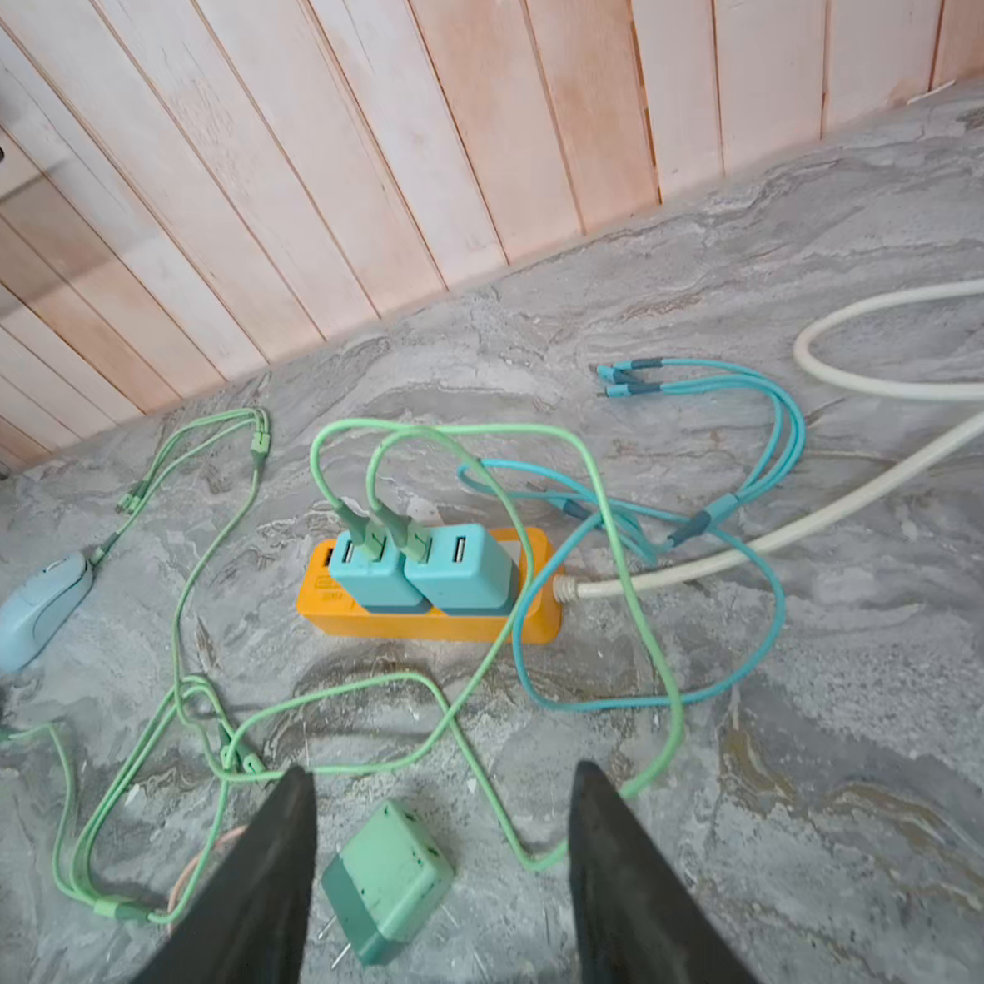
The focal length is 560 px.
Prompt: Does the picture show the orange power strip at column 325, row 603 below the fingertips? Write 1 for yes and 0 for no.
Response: 0

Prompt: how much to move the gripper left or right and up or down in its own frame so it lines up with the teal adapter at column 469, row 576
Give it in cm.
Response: 0.9 cm to the right, 6.0 cm down

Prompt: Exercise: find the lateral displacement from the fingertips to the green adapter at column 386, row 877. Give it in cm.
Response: 2.7 cm to the left

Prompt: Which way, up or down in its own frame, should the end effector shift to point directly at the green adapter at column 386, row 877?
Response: down

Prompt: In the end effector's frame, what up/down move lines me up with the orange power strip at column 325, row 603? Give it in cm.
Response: 12.8 cm down

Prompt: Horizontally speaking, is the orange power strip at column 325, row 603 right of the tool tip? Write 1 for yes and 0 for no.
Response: 0

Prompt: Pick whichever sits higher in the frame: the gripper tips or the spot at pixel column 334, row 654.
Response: the spot at pixel column 334, row 654

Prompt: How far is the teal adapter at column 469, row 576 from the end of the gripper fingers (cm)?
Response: 15.4 cm

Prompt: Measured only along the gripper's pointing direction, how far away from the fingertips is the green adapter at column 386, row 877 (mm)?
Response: 82 mm

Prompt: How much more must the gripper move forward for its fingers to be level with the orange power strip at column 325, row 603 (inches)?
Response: 8.2 in

